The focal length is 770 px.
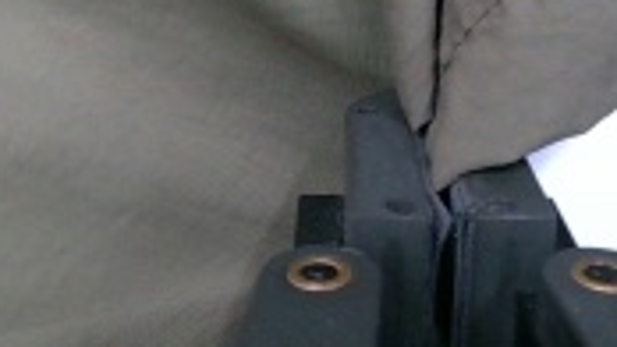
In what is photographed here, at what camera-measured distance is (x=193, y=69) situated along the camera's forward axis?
12.1cm

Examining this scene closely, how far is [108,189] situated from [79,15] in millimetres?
30

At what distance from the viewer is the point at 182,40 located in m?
0.122

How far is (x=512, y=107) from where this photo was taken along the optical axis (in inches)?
3.64

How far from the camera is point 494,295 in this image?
0.085 meters

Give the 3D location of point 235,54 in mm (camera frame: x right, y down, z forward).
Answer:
(-11, -19, 121)

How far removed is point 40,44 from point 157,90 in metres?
0.019

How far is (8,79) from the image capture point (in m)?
0.116

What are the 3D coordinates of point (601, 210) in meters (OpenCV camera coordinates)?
(0.047, 0.006, 0.121)

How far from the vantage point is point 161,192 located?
114mm

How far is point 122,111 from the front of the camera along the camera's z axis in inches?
4.60

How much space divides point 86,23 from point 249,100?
0.094 feet

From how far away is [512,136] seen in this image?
0.093 m

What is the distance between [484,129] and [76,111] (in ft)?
0.197

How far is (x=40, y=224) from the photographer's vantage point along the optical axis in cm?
11.0

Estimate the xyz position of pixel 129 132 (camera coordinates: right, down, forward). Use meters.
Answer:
(-0.026, -0.006, 0.116)
